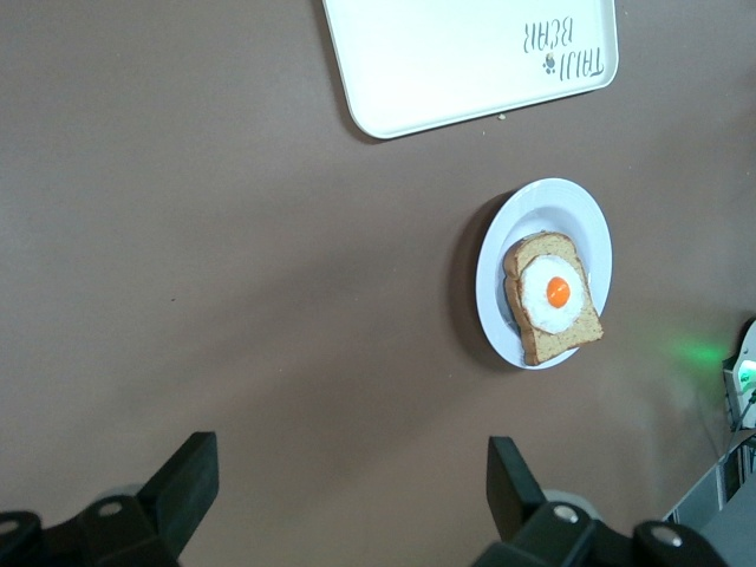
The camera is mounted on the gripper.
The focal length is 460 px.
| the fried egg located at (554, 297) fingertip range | 0.406m |
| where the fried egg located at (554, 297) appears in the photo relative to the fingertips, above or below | above |
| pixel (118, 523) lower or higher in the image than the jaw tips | lower |
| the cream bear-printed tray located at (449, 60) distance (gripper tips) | 0.421m |
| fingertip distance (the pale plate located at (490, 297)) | 0.353m |
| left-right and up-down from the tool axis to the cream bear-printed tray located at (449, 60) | 0.078m to the right, then 0.264m up |
